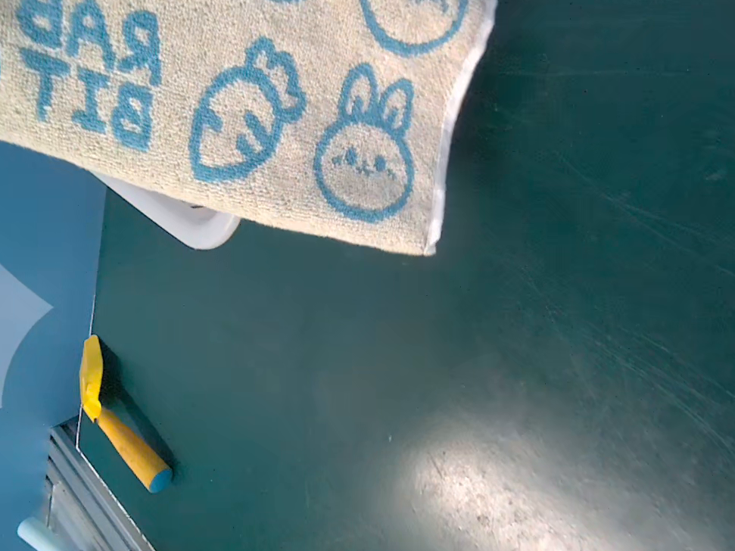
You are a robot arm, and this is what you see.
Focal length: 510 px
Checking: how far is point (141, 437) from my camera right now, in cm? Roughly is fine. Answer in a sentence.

Looking through the camera, point (141, 437) is about 53 cm away.

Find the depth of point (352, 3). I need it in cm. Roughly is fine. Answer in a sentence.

From the lens, point (352, 3) is about 22 cm away.

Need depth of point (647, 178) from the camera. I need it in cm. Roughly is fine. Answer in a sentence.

The camera sees point (647, 178) at a depth of 23 cm.

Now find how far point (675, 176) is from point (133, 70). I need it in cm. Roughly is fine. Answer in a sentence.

Point (133, 70) and point (675, 176) sit about 23 cm from each other.

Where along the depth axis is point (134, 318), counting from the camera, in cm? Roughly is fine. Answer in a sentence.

The distance between the lens and point (134, 318) is 54 cm.

